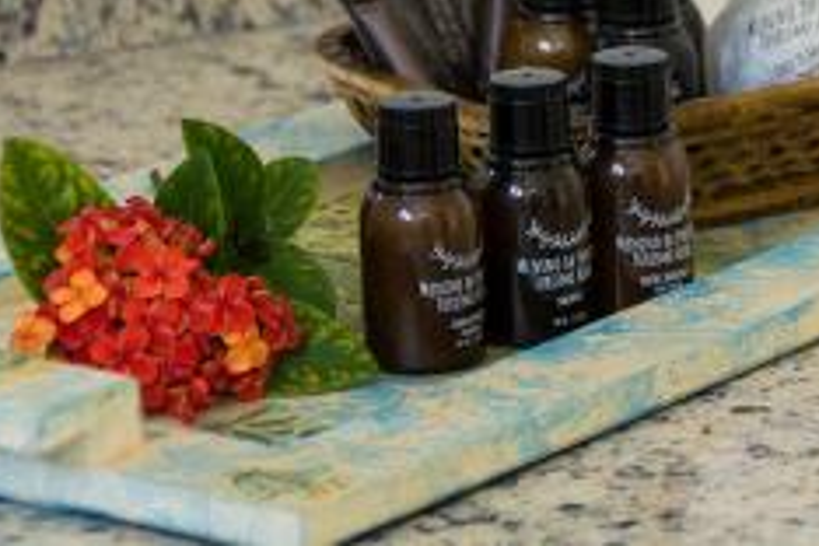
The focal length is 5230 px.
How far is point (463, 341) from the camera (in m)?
1.261
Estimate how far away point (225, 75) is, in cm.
151.2
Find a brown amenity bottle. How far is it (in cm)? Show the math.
Location: (421, 243)
Edge pixels: (414, 92), (425, 369)
Apparent size = sqrt((425 - 414)^2 + (369 - 92)^2) = 277 px
Actual size ≈ 6.6 cm
Distance from the camera = focal length * actual size / apparent size = 5230 * 6.6 / 277 = 124.6 cm
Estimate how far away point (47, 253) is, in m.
1.257
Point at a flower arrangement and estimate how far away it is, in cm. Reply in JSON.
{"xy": [176, 274], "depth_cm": 123.5}
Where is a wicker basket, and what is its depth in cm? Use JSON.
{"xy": [715, 131], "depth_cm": 135.5}
